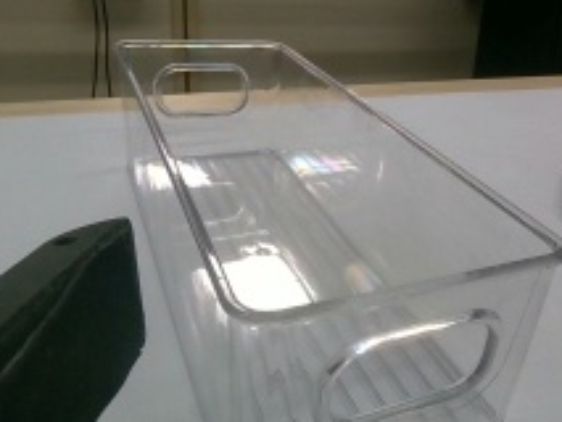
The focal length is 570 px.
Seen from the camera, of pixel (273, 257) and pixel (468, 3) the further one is pixel (468, 3).
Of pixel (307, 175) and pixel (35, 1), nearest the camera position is pixel (307, 175).
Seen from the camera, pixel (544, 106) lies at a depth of 51.5 cm.
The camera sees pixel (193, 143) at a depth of 36.8 cm.
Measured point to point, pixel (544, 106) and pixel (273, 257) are 36.8 cm apart.
